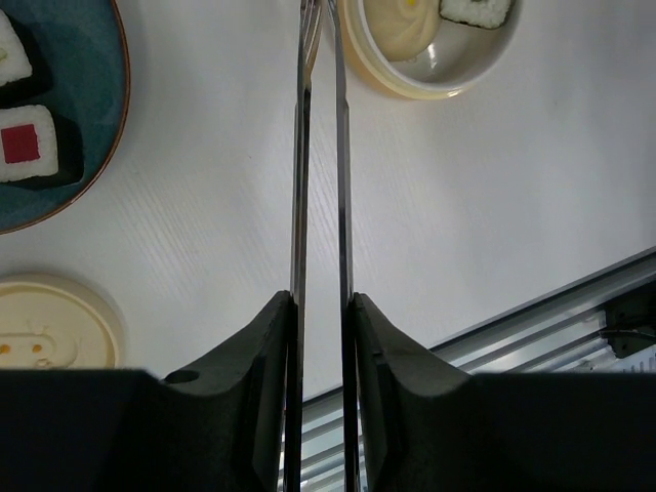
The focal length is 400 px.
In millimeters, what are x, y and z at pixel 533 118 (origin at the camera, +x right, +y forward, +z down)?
(169, 329, -109)

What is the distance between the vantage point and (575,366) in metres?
0.417

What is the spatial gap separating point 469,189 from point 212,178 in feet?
0.682

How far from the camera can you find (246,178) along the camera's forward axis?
296 millimetres

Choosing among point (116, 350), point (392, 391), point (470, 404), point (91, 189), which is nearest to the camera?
point (470, 404)

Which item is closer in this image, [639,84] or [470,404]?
[470,404]

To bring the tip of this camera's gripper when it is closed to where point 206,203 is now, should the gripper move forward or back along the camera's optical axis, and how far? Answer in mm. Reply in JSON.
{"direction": "forward", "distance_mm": 146}

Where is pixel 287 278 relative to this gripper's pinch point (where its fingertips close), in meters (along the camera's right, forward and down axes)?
(-0.032, 0.176, 0.004)

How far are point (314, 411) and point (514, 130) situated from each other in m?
0.302

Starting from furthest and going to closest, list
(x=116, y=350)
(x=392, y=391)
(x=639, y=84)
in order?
(x=639, y=84), (x=116, y=350), (x=392, y=391)

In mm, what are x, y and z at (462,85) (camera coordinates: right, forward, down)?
(85, 252, -104)

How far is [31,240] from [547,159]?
41.0 cm

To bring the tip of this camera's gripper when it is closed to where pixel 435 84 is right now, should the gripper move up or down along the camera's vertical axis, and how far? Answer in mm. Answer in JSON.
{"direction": "up", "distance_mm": 124}

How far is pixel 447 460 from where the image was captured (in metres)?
0.047

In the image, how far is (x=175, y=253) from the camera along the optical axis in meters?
0.301

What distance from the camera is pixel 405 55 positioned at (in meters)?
0.261

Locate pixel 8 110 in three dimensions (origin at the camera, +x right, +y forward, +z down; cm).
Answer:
(-18.2, 22.4, -7.9)

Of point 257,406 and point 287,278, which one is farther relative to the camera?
point 287,278

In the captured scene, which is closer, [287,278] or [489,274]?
[287,278]

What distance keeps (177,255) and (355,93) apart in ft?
0.590

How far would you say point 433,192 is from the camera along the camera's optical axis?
1.080ft

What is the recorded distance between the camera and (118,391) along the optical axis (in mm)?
34

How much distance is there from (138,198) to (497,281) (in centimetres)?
31.1

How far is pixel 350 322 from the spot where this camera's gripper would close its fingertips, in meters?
0.015

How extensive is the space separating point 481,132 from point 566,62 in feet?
0.294

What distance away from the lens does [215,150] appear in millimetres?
286

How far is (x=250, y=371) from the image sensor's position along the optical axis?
76mm
